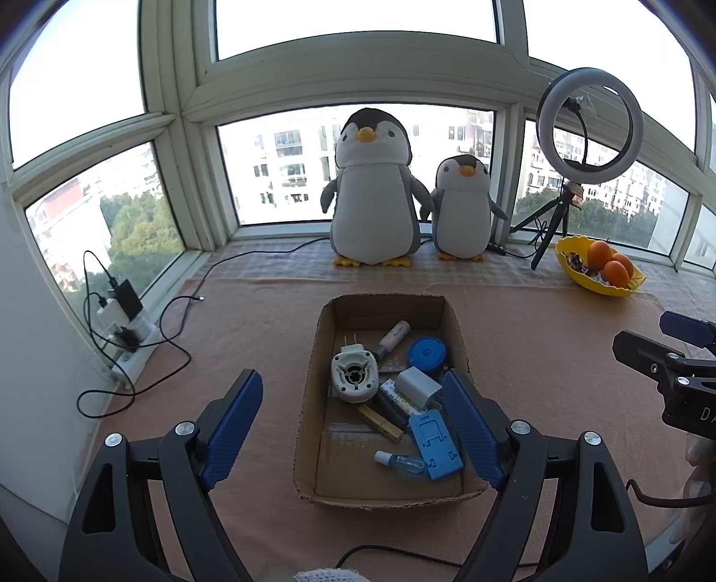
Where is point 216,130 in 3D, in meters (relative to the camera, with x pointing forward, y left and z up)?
(0.511, 0.326, 0.400)

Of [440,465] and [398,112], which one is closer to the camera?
[440,465]

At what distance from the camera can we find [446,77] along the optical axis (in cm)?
35.6

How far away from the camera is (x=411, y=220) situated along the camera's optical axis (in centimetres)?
50.4

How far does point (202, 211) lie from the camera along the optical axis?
581 mm

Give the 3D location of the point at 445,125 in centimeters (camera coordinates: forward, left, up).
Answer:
(47.1, -19.3, 36.1)

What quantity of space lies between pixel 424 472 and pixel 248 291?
427 mm

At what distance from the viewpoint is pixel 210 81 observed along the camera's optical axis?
0.380 meters

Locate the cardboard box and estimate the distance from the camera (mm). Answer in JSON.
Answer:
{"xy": [313, 394], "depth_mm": 280}

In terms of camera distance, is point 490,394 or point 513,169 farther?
point 513,169

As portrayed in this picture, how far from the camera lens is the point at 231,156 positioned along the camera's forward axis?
563 mm

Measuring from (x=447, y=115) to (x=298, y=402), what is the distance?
1.929 feet

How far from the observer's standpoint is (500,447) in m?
0.064

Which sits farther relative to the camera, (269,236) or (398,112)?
(269,236)

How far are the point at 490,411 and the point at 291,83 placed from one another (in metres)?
0.567

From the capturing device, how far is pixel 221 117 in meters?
0.465

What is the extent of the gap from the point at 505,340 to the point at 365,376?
0.757ft

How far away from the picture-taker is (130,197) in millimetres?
410
